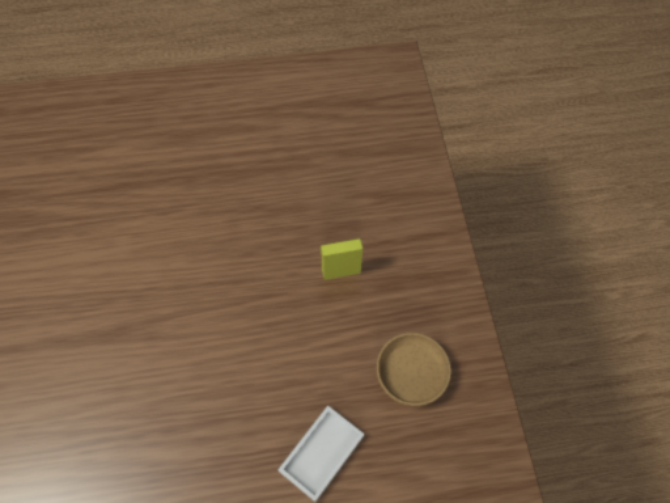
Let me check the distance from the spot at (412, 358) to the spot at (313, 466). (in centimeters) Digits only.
15.5

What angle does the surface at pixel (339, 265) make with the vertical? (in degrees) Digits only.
0

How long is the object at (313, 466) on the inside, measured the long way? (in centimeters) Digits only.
7.3

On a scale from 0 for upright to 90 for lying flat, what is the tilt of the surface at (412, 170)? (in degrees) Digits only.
90

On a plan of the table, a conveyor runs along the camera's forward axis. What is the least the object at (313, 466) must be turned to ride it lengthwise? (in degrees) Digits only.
37

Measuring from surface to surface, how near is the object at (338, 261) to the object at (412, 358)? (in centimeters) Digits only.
9.2

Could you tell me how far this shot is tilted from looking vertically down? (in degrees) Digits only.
27

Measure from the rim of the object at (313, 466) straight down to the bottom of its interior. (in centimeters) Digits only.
0.8

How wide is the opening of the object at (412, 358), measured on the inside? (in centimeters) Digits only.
7.4

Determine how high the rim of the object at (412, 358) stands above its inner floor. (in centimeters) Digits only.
1.7

